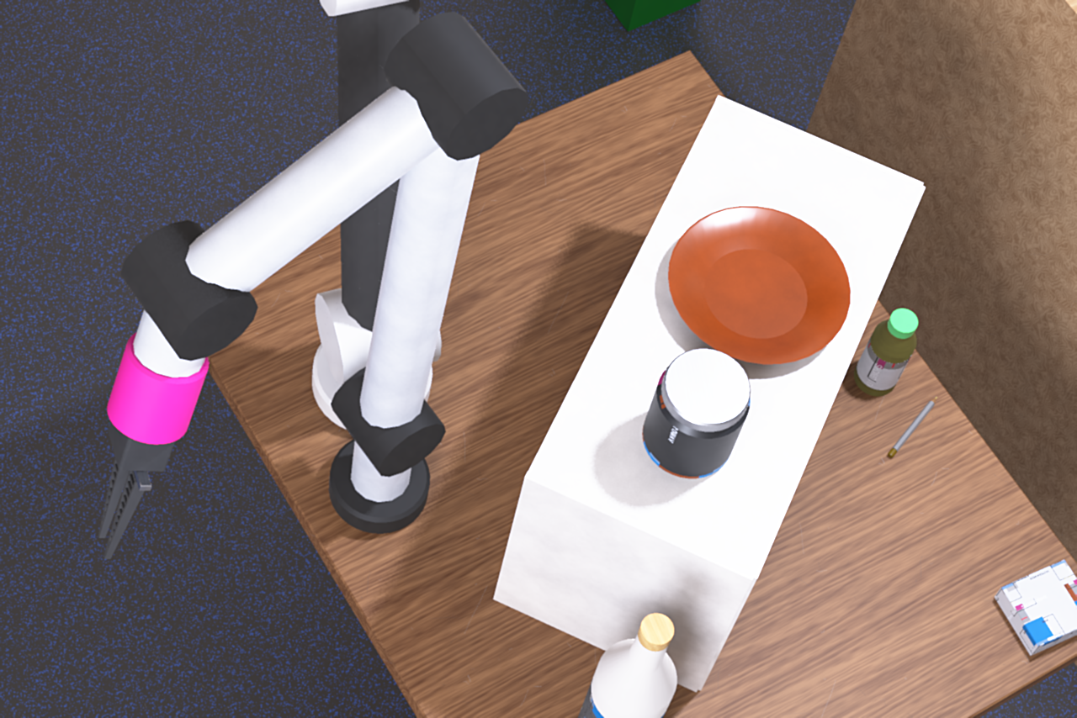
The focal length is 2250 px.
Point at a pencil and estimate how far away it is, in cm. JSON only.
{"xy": [911, 428], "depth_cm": 248.8}
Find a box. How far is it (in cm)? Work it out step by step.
Pixel: (1042, 606)
Edges: (1029, 575), (1060, 641)
Apparent span = √((1060 - 1029)² + (641 - 575)²) = 73 px
Physical span ≈ 7.7 cm
Depth = focal length · physical span / apparent span = 2250 · 7.7 / 73 = 237.3 cm
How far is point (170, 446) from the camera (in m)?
1.963
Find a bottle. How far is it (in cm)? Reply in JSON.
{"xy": [634, 675], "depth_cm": 206.2}
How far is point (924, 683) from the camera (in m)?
2.345
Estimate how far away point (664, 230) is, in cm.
224.5
